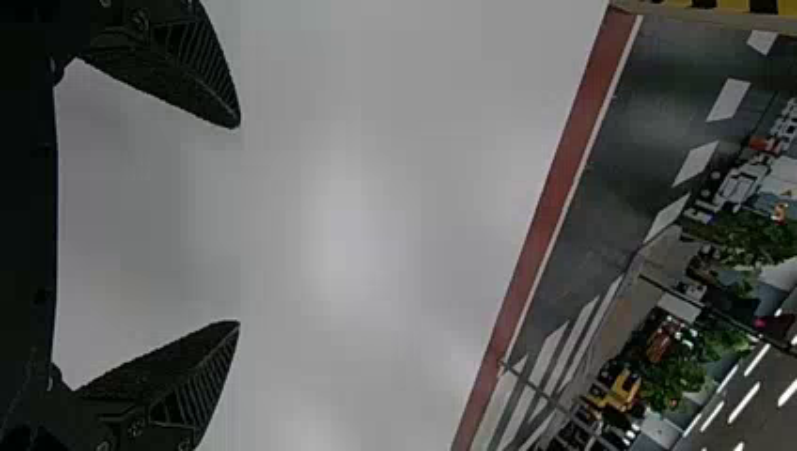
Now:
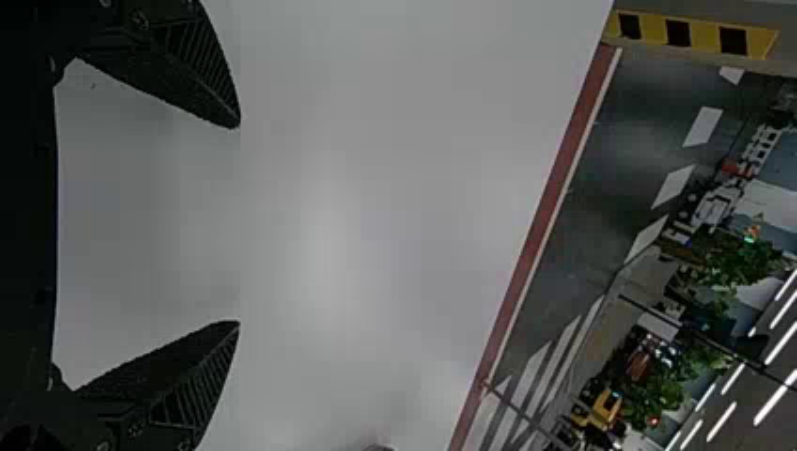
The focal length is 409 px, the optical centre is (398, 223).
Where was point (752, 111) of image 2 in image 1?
[782, 83]
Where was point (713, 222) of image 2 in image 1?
[737, 201]
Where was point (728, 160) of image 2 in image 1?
[755, 136]
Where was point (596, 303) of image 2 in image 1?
[615, 283]
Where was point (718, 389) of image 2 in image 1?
[741, 371]
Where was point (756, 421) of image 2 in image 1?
[780, 403]
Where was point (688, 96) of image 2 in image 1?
[712, 67]
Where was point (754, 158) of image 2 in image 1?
[783, 134]
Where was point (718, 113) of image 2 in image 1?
[746, 86]
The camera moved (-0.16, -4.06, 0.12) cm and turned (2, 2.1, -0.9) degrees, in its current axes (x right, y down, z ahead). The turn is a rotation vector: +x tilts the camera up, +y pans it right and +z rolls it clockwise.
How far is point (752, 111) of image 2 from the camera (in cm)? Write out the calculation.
Match in image 1: (782, 83)
Lens distortion: small
Corrected for the turn = (782, 83) rotated by (-2, -2.1, 0.9) degrees = (753, 109)
Parallax in y = 109 - 111 = -2 px, too small to triangulate
Depth ≈ 918.4 cm
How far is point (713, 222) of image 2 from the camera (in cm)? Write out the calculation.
Match in image 1: (737, 201)
Lens distortion: small
Corrected for the turn = (737, 201) rotated by (-2, -2.1, 0.9) degrees = (712, 221)
Parallax in x = 712 - 713 = -1 px, too small to triangulate
Depth ≈ 798.7 cm
